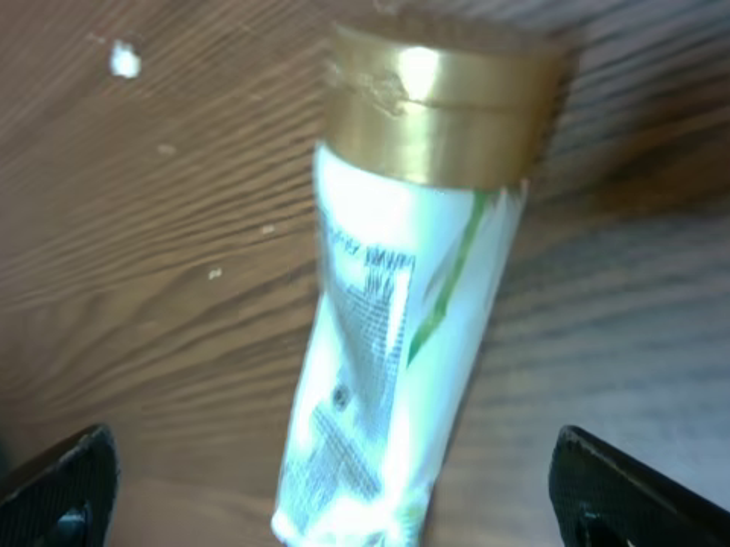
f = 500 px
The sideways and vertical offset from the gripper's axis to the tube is 2.1cm right and 6.4cm up.
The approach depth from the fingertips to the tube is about 2.8cm.
